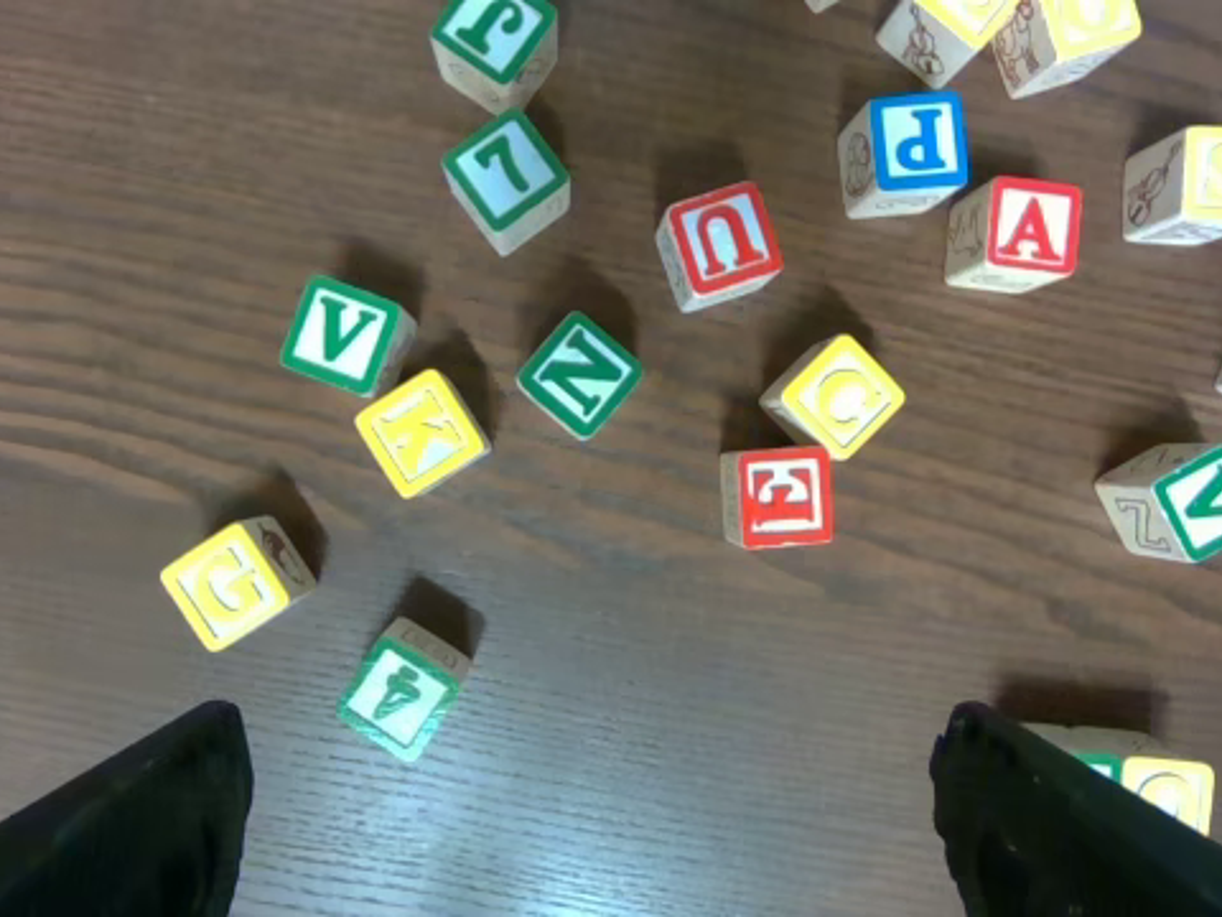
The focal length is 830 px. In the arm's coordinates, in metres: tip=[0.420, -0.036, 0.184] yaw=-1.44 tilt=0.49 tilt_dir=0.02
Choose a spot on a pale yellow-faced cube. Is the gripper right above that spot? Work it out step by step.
Pale yellow-faced cube: at (418, 429)
Where the gripper would land: (552, 574)
Offset right in the image ≈ -0.041 m
Offset up in the image ≈ 0.048 m
Image right, in the arm's axes = (cos(yaw), sin(yaw)) = (cos(-1.44), sin(-1.44)) = (0.130, -0.991)
Image up, in the arm's axes = (-sin(yaw), cos(yaw)) = (0.991, 0.130)
Move = offset right × image right + offset up × image up = -0.041 × (0.130, -0.991) + 0.048 × (0.991, 0.130) = (0.042, 0.047) m
Goal = tip + move = (0.420, -0.036) + (0.042, 0.047) = (0.462, 0.011) m
Distance to move = √(0.042² + 0.047²) = 0.063 m
Lined up (within 0.02 m)? 0.063 ≥ 0.02, so no
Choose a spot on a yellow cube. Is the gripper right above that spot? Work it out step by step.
Yellow cube: at (831, 398)
Where the gripper would land: (552, 574)
Offset right in the image ≈ 0.086 m
Offset up in the image ≈ 0.058 m
Image right, in the arm's axes = (cos(yaw), sin(yaw)) = (cos(-1.44), sin(-1.44)) = (0.130, -0.991)
Image up, in the arm's axes = (-sin(yaw), cos(yaw)) = (0.991, 0.130)
Move = offset right × image right + offset up × image up = 0.086 × (0.130, -0.991) + 0.058 × (0.991, 0.130) = (0.069, -0.078) m
Goal = tip + move = (0.420, -0.036) + (0.069, -0.078) = (0.489, -0.114) m
Distance to move = √(0.069² + (-0.078)²) = 0.104 m
Lined up (within 0.02 m)? 0.104 ≥ 0.02, so no
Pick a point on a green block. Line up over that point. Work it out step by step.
Green block: at (584, 370)
Where the gripper would land: (552, 574)
Offset right in the image ≈ 0.009 m
Offset up in the image ≈ 0.066 m
Image right, in the arm's axes = (cos(yaw), sin(yaw)) = (cos(-1.44), sin(-1.44)) = (0.130, -0.991)
Image up, in the arm's axes = (-sin(yaw), cos(yaw)) = (0.991, 0.130)
Move = offset right × image right + offset up × image up = 0.009 × (0.130, -0.991) + 0.066 × (0.991, 0.130) = (0.067, 0.000) m
Goal = tip + move = (0.420, -0.036) + (0.067, 0.000) = (0.487, -0.036) m
Distance to move = √(0.067² + 0.000²) = 0.067 m
Lined up to begin with (within 0.02 m)? 0.067 ≥ 0.02, so no
